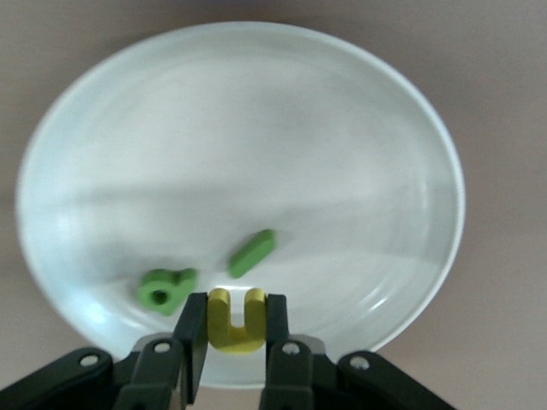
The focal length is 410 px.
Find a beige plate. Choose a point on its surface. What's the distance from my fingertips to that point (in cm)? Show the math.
Where the fingertips would meet: at (239, 318), depth: about 16.4 cm
Beige plate: at (242, 128), depth: about 18.2 cm
Ahead = object depth - fingertip depth = 18.2 - 16.4 = 1.8 cm
Right of the fingertips: about 0.0 cm
Down from the fingertips: about -7.9 cm
Straight-line distance = sqrt(ahead^2 + right^2 + down^2) = sqrt(1.8^2 + 0.0^2 + (-7.9)^2) = 8.1 cm
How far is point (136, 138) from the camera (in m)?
0.182
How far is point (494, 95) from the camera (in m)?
0.183
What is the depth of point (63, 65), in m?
0.171
